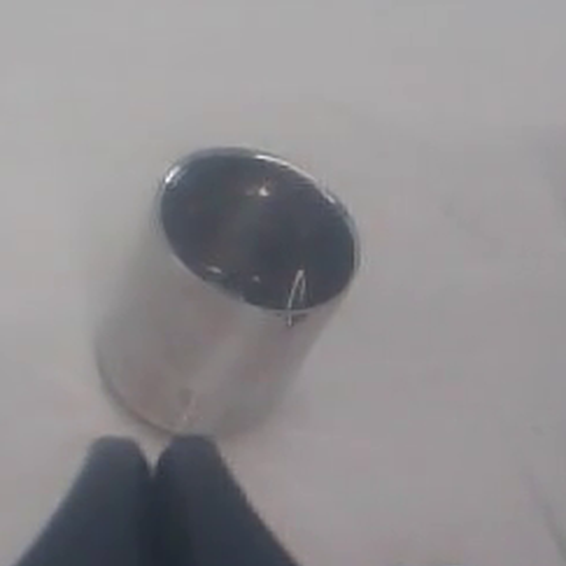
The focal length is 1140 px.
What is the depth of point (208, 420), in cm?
37.7
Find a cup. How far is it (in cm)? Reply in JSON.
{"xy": [241, 306], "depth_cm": 33.4}
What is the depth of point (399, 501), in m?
0.397
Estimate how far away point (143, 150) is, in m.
0.497
